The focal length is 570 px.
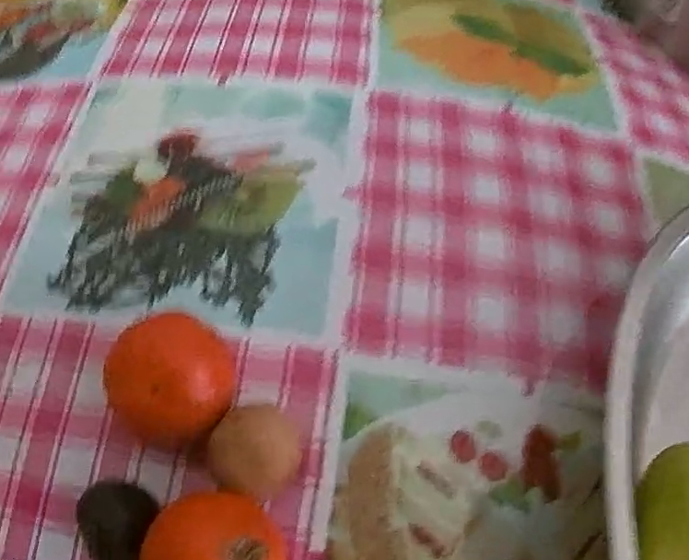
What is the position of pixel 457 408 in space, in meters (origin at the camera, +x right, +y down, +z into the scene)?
(0.035, 0.038, 0.167)

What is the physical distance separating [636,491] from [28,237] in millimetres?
224

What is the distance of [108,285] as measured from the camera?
18.2cm

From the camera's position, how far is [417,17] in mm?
268

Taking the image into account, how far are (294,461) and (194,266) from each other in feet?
0.260

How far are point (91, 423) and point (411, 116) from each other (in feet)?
0.559

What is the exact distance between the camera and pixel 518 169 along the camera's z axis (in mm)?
220

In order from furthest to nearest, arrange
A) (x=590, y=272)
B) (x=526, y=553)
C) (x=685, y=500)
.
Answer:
(x=590, y=272), (x=526, y=553), (x=685, y=500)

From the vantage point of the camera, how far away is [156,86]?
9.25 inches

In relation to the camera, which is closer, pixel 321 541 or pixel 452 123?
pixel 321 541

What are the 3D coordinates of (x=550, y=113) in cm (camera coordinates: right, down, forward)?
(9.4, -7.9, 24.0)

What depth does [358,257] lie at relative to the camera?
0.630 ft

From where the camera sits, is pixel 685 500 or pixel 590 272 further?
pixel 590 272

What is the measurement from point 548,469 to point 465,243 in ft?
0.267

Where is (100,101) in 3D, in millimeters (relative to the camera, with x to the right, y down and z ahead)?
(-104, -85, 230)

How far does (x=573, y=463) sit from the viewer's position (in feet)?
0.527

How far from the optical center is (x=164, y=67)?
0.793ft

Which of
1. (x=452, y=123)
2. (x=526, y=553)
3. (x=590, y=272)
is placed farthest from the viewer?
(x=452, y=123)

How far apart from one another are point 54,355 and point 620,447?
6.82 inches

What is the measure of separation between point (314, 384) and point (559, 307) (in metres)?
0.091

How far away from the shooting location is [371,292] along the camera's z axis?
0.186 meters

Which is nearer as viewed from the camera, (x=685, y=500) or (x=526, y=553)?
(x=685, y=500)

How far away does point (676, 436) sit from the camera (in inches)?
6.57
